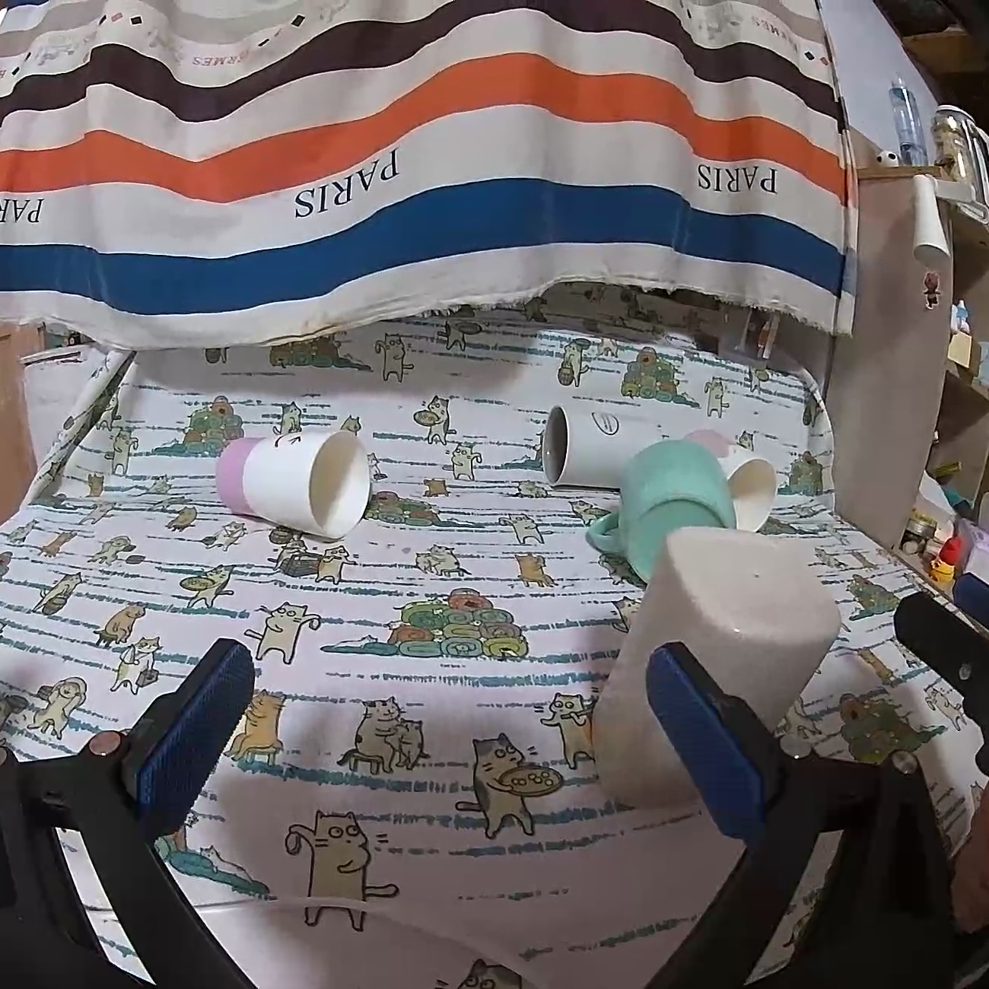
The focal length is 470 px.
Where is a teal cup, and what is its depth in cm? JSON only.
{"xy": [675, 485], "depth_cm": 27.1}
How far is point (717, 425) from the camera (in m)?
0.509
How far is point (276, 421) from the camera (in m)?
0.475
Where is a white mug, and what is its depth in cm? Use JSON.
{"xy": [290, 492], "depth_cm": 30.5}
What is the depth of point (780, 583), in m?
0.129
